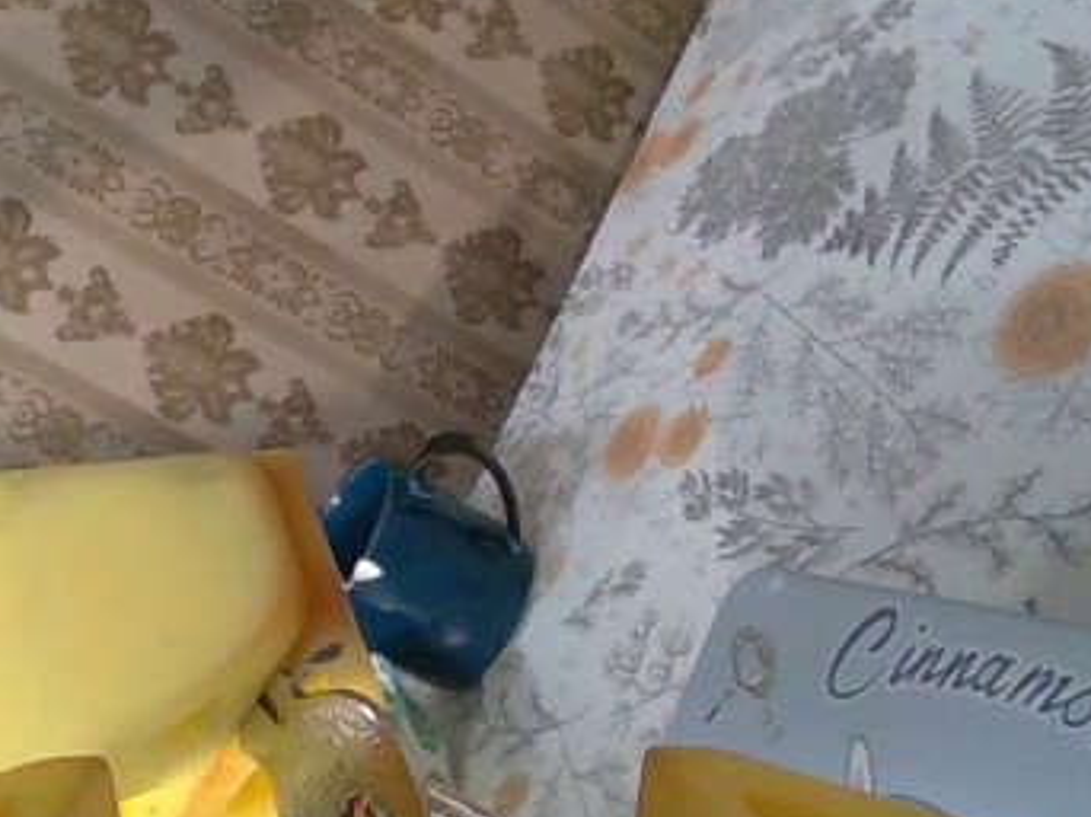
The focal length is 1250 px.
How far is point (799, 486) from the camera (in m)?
0.442
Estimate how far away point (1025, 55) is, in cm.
45.2
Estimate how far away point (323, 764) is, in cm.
10.0
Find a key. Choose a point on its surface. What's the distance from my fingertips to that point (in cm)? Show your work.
Where the fingertips would meet: at (379, 815), depth: about 9.3 cm
Key: at (330, 754), depth: about 10.0 cm
Forward = object depth - fingertip depth = 10.0 - 9.3 = 0.7 cm
Right of the fingertips: about -0.4 cm
Down from the fingertips: about -0.2 cm
Total distance = sqrt(forward^2 + right^2 + down^2) = sqrt(0.7^2 + (-0.4)^2 + (-0.2)^2) = 0.8 cm
